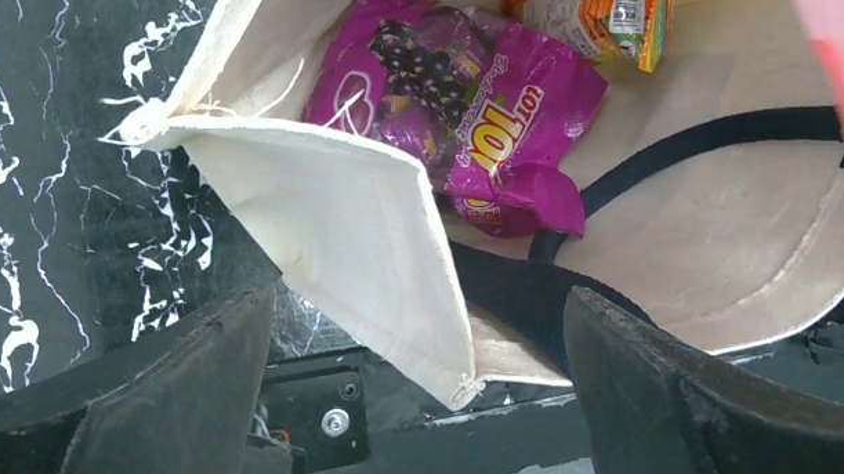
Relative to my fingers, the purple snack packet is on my right.
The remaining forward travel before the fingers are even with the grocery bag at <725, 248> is 9.2 centimeters.
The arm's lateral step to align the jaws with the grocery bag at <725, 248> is 14.6 centimeters right.
